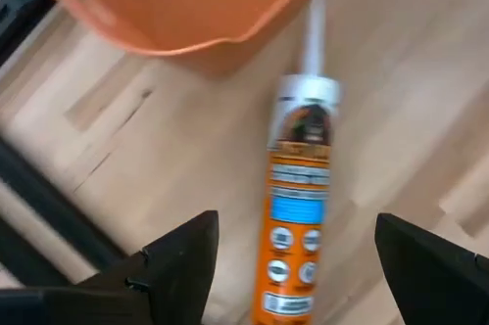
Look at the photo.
jaw tips to the orange tube at (295, 202) forward along the approach axis:
11.1cm
